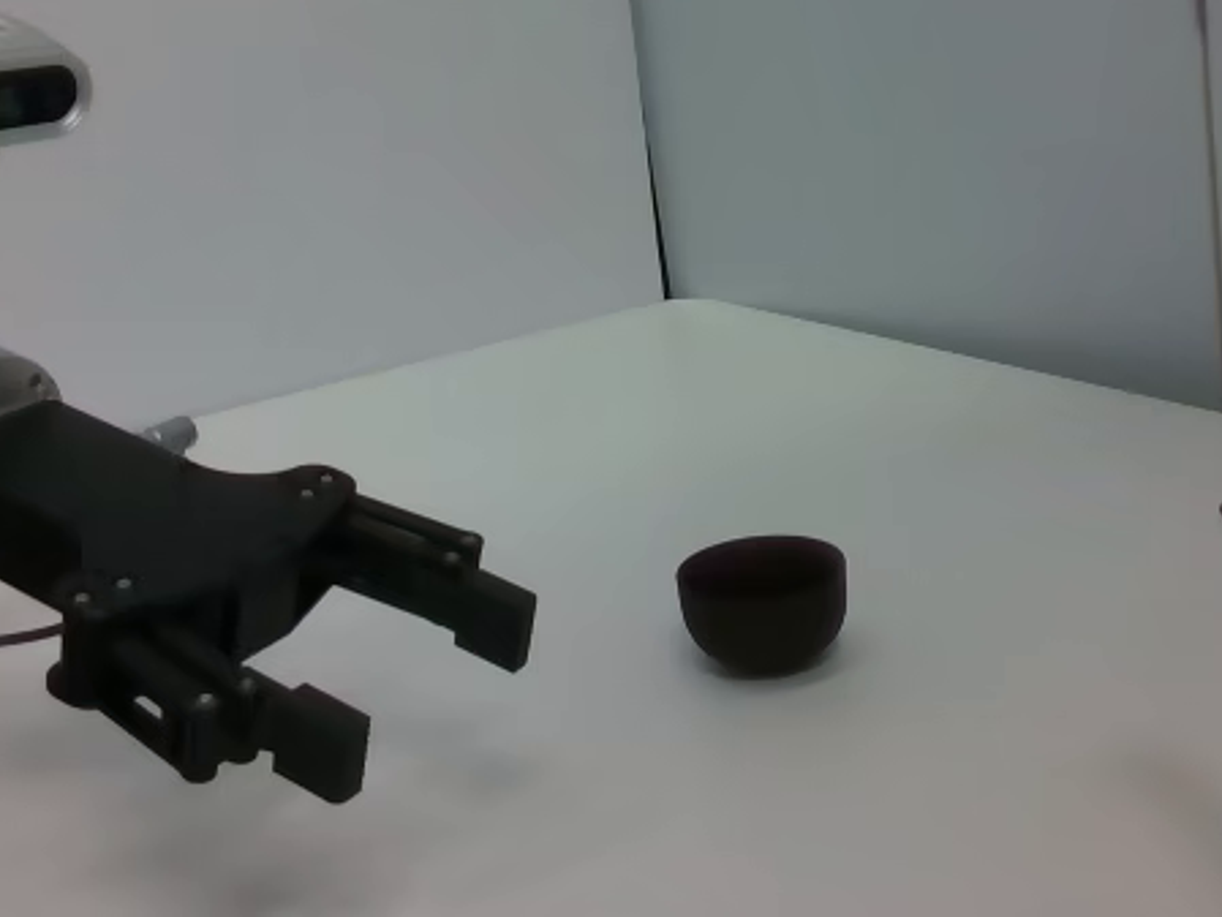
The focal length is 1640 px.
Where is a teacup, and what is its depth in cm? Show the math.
Location: (766, 605)
Endpoints: (681, 606), (845, 606)
Apparent size = 845 - 681 = 164 px
Physical size ~ 4.8 cm
Distance = focal length * physical size / apparent size = 1640 * 4.8 / 164 = 48.0 cm
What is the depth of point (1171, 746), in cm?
42.3
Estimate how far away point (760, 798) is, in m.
0.420
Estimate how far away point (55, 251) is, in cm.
82.1
